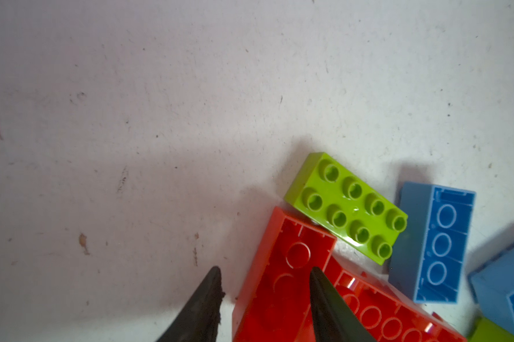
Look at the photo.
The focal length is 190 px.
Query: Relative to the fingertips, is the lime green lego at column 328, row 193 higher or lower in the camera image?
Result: Higher
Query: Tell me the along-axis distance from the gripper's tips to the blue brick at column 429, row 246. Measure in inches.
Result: 0.8in
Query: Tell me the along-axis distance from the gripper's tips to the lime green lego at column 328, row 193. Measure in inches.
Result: 1.0in
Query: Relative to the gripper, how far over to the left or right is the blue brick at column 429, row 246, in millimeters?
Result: Right by 98mm
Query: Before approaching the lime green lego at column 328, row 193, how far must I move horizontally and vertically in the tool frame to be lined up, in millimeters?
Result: Right by 34mm, up by 31mm
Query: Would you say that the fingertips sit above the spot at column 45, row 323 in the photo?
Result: Yes
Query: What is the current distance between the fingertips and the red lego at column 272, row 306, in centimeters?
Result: 1.6cm
